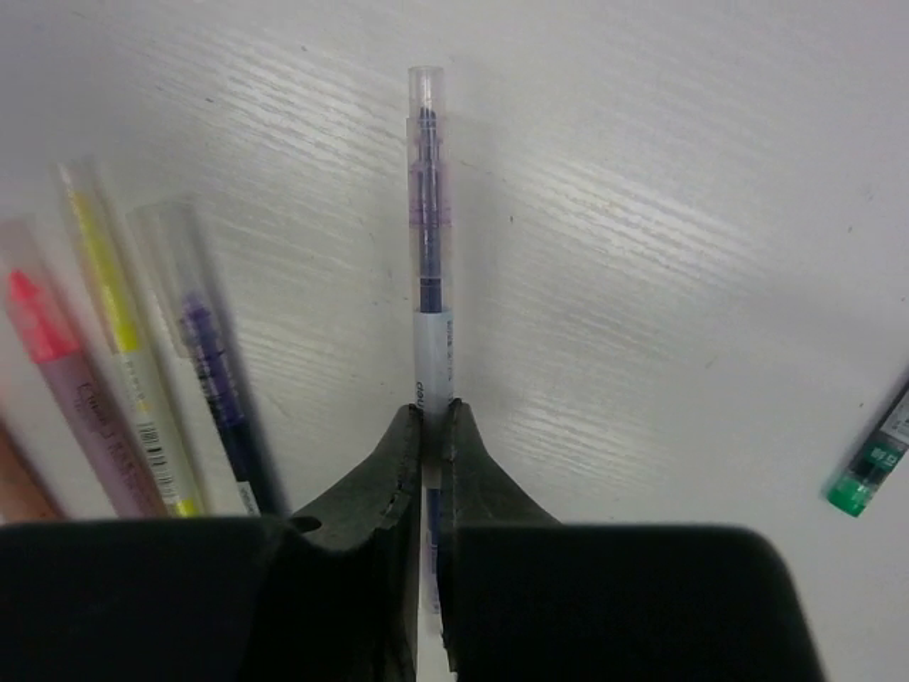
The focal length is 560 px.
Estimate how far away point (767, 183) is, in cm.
15.9
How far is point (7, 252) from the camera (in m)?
0.152
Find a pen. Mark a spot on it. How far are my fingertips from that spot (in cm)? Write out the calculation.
Where the fingertips would meet: at (437, 418), depth ≈ 14.9 cm
Pen: at (152, 419), depth ≈ 16.5 cm
Ahead = object depth − fingertip depth = 16.5 − 14.9 = 1.6 cm
Right of the fingertips ≈ -8.5 cm
Down from the fingertips ≈ 0.3 cm
Distance = √(ahead² + right² + down²) = √(1.6² + (-8.5)² + 0.3²) = 8.7 cm
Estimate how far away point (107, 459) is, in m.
0.167
